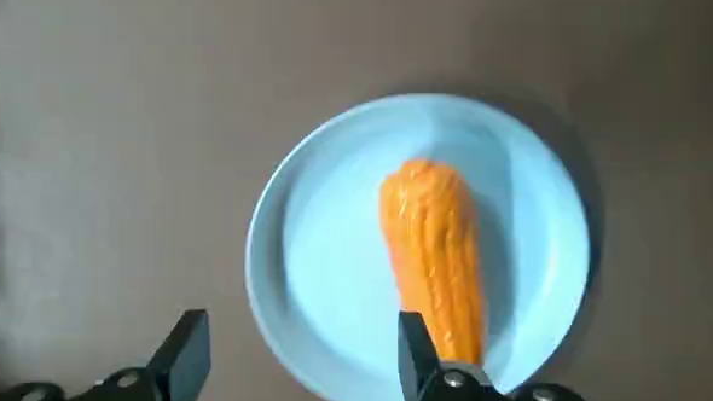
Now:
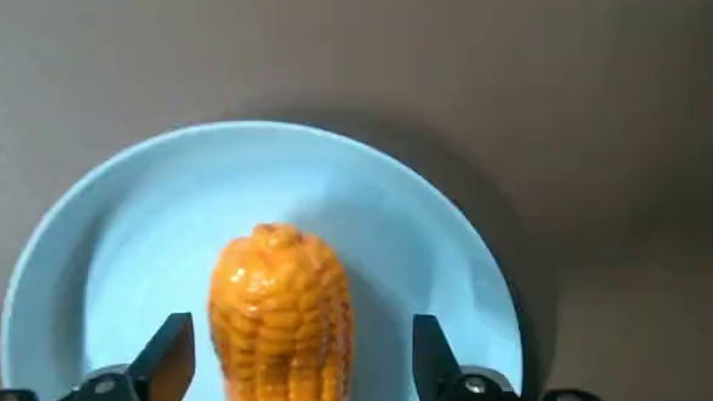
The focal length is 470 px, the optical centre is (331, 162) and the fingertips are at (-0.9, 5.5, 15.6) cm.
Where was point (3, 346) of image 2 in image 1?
[247, 262]
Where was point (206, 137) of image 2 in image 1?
[359, 114]
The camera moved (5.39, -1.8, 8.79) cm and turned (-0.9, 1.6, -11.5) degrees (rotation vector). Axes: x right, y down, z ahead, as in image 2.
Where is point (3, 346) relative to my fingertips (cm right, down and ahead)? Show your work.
Same point in image 1: (247, 262)
Lens distortion: small
Without the rotation = (247, 262) rotated by (0.9, -1.6, 11.5) degrees = (216, 235)
Shift in x = 216 - 3 = 213 px
Pixels from centre = 216 - 331 = -115 px
Depth = (focal length · move right - pixels from centre · move ahead) / shift = (470 · 5.39 - (-115) · 8.79) / 213 = (2533.3 - (-1010.85)) / 213 = 3544.15 / 213 = 16.6 cm
Right of the camera ≈ -11.7 cm
Down from the camera ≈ 6.6 cm
Offset = (right, down, depth) - fingertips = (-11.7, 6.6, 16.6) - (-0.9, 5.5, 15.6) = (-10.8, 1.1, 1.0) cm
Between the fingers? no
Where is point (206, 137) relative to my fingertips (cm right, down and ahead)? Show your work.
Same point in image 1: (359, 114)
Lens distortion: small
Without the rotation = (359, 114) rotated by (0.9, -1.6, 11.5) degrees = (356, 112)
Shift in x = 356 - 206 = 150 px
Pixels from centre = 356 - 331 = 25 px
Depth = (focal length · move right - pixels from centre · move ahead) / shift = (470 · 5.39 - 25 · 8.79) / 150 = (2533.3 - 219.75) / 150 = 2313.55 / 150 = 15.4 cm
Right of the camera = (x - centre x) · depth / focal length = (206 - 331) · 15.4 / 470 = -4.1 cm
Down from the camera = (y - centre y) · depth / focal length = (137 - 162) · 15.4 / 470 = -0.8 cm
Offset = (right, down, depth) - fingertips = (-4.1, -0.8, 15.4) - (-0.9, 5.5, 15.6) = (-3.2, -6.3, -0.2) cm
Between the fingers? no
